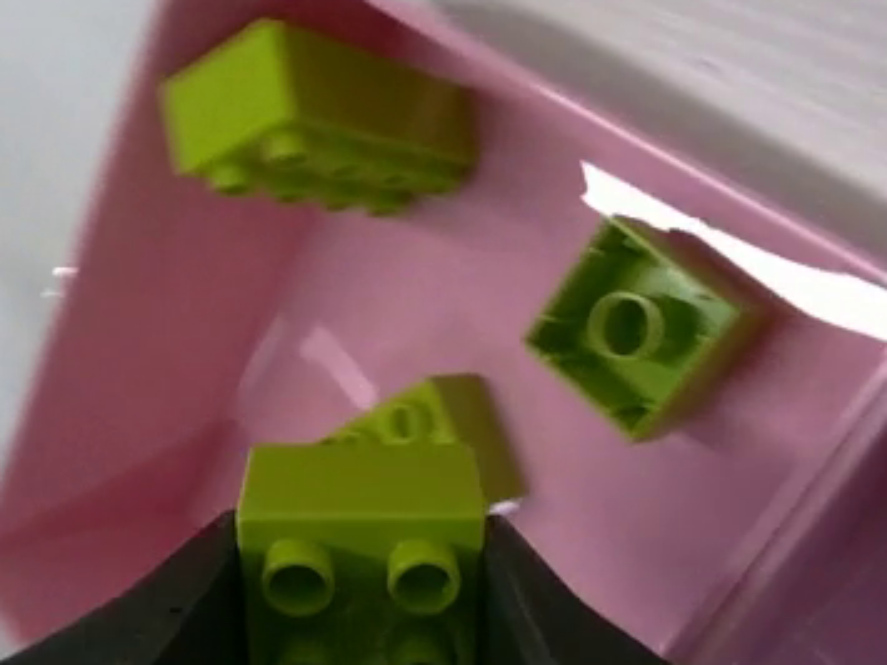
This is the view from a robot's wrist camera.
From the tips of the fingers, how far is it to the lime brick at [293, 116]?
about 3.1 in
Horizontal alignment with the pink bin at [843, 498] requires moving which way, left or right?
right
